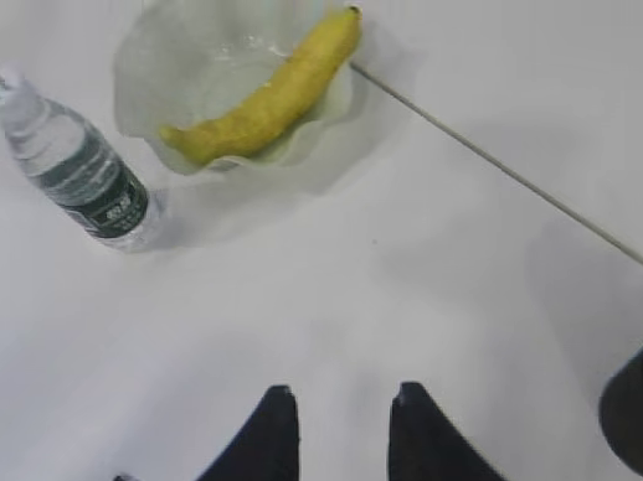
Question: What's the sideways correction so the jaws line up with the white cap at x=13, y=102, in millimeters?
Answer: Left: 191 millimeters.

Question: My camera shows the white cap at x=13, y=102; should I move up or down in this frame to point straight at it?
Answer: Up.

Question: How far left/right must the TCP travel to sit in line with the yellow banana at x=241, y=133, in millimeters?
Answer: Left: 75 millimeters.

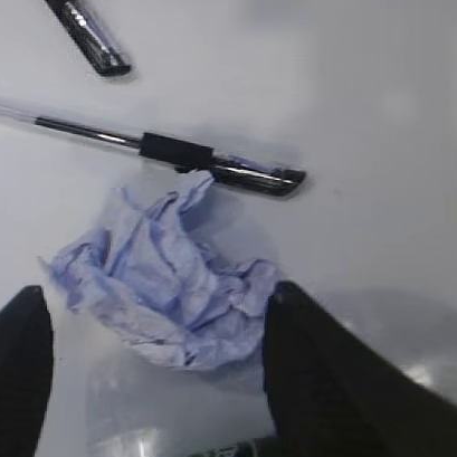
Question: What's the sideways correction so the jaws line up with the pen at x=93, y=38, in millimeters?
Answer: Left: 23 millimeters.

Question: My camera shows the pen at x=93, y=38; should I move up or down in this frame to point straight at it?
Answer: Up.

